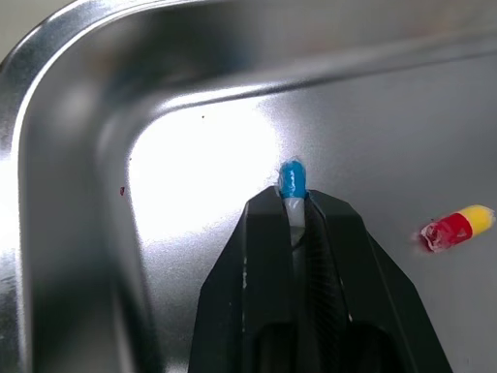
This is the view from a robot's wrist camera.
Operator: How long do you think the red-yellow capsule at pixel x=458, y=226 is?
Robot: 2.3 cm
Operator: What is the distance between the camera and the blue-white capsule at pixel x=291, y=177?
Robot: 10.3 cm
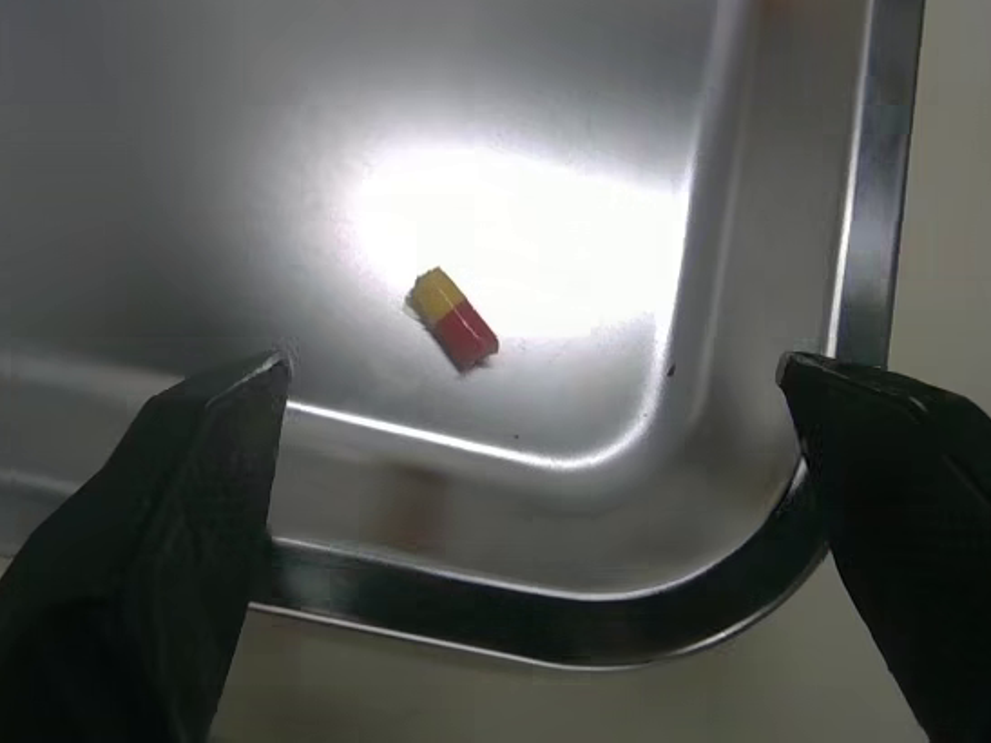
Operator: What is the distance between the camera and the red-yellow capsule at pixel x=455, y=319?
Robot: 12.5 cm
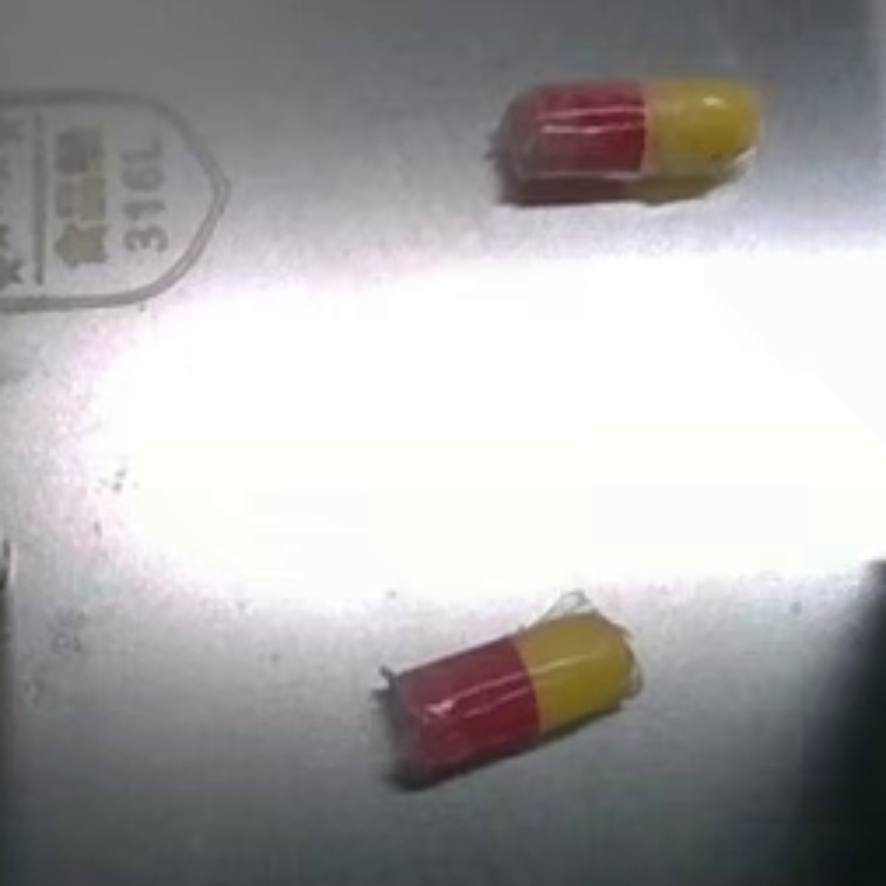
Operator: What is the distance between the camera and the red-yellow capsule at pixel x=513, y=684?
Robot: 9.8 cm
